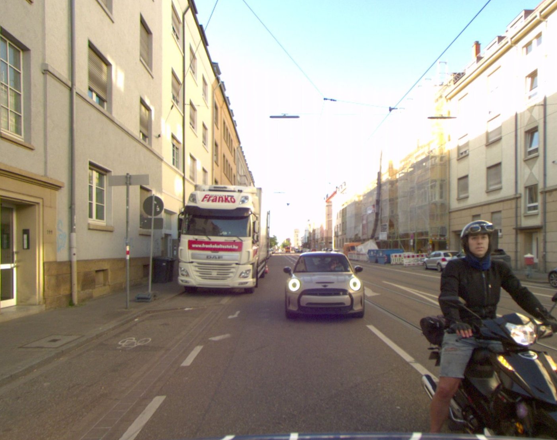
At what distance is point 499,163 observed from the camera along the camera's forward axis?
24.0 meters

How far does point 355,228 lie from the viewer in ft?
198

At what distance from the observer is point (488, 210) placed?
82.3 ft

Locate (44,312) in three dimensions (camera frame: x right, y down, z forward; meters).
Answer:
(-5.21, 2.10, 8.23)

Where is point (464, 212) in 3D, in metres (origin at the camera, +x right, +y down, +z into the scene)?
(14.82, -0.55, 28.32)

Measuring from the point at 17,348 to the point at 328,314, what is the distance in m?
5.25

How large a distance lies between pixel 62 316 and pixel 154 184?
818 centimetres

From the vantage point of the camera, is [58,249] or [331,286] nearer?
[331,286]

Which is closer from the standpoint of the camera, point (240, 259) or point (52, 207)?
point (52, 207)

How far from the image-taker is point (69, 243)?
363 inches

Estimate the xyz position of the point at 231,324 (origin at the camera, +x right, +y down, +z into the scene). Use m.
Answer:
(-1.01, 2.33, 7.86)

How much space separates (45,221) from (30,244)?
0.63 m

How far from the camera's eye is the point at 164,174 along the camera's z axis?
56.4ft

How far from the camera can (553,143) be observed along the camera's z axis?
63.2ft

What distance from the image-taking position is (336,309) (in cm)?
696

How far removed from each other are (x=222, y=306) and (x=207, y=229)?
9.04 ft

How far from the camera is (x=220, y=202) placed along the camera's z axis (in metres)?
11.9

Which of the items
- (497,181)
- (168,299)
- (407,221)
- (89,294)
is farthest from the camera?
(407,221)

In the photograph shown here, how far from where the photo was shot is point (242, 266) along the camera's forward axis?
37.7 feet

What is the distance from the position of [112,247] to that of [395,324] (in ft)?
29.2

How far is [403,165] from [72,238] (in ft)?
111

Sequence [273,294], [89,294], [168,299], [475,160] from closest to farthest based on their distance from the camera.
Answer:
[89,294]
[168,299]
[273,294]
[475,160]

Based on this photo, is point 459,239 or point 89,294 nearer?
point 89,294
